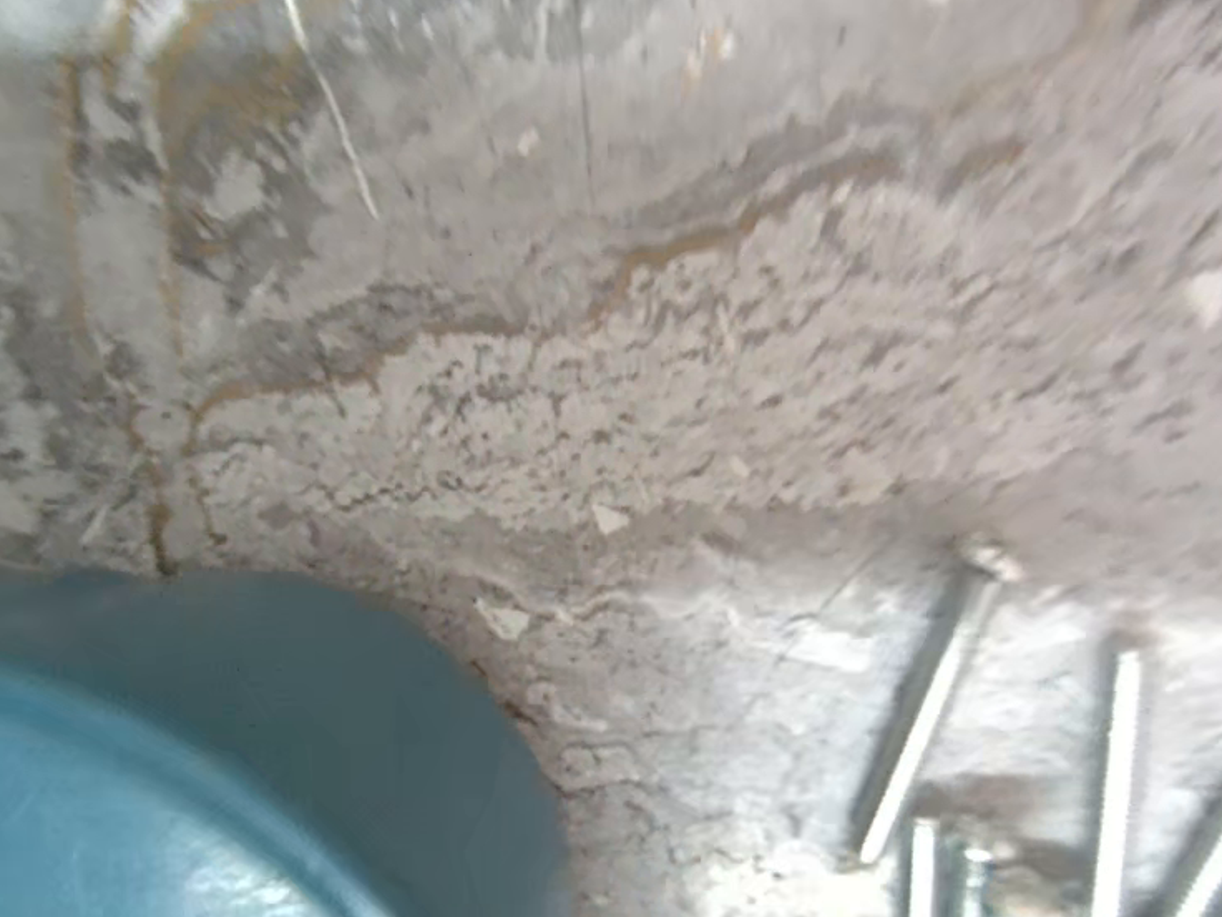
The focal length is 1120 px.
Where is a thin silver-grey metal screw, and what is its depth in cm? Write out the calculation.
Position in the image: (983, 567)
Endpoints: (866, 866), (994, 545)
Size in pixels = sqrt((994 - 866)^2 + (866 - 545)^2) = 346 px
Real size ≈ 4.4 cm
Distance from the camera = focal length * real size / size in pixels = 1120 * 4.4 / 346 = 14.2 cm
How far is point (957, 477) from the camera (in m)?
0.140
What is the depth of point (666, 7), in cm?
13.0
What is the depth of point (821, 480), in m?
0.142
